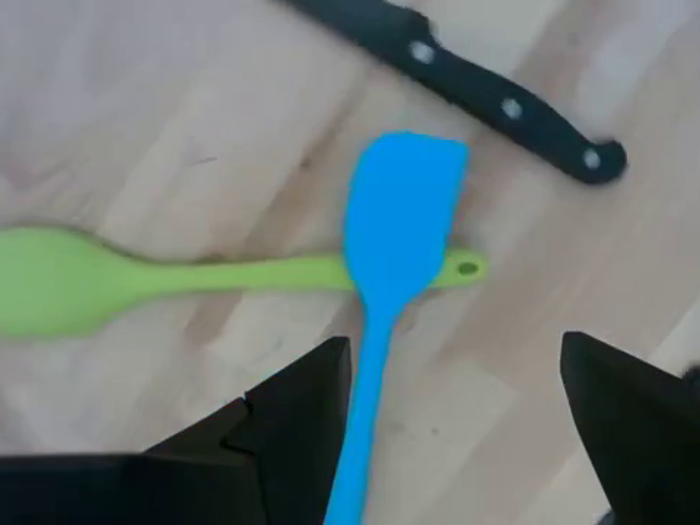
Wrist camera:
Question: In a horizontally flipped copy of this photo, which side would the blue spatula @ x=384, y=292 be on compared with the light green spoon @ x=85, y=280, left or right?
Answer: Left

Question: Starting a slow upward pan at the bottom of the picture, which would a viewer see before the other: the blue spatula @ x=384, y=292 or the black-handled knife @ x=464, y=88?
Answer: The blue spatula

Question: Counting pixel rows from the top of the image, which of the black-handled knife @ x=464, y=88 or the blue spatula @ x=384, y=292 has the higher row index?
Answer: The blue spatula

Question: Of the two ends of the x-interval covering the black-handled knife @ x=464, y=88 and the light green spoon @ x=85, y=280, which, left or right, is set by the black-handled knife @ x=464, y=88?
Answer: Right

